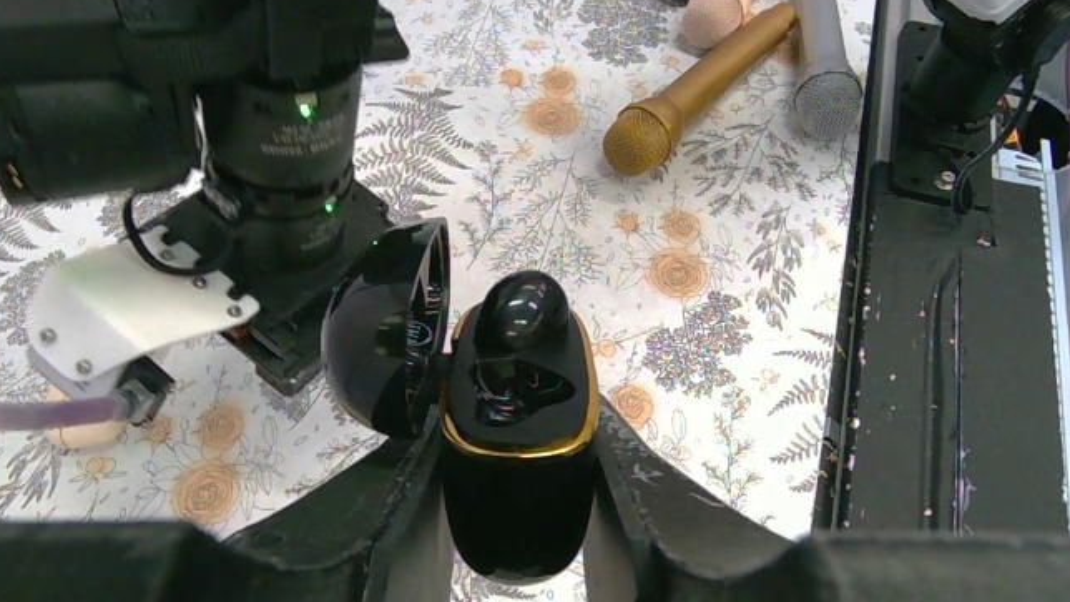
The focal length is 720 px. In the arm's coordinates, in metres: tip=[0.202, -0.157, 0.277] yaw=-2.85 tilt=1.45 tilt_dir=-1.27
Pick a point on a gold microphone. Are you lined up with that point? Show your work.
Gold microphone: pixel (650, 127)
Spot straight below the gripper: (518, 408)
Gap right in the picture: about 0.082 m
Gap up in the picture: about 0.319 m
Picture right, in the arm's axes = (cos(yaw), sin(yaw)) = (cos(-2.85), sin(-2.85)) = (-0.958, -0.287)
Picture up, in the arm's axes = (-sin(yaw), cos(yaw)) = (0.287, -0.958)
Move = gap right * picture right + gap up * picture up = 0.082 * (-0.958, -0.287) + 0.319 * (0.287, -0.958) = (0.013, -0.329) m
Goal = tip + move = (0.202, -0.157) + (0.013, -0.329) = (0.215, -0.486) m
Distance to move = sqrt(0.013^2 + (-0.329)^2) = 0.329 m
Lined up (within 0.02 m)? 0.329 >= 0.02, so no
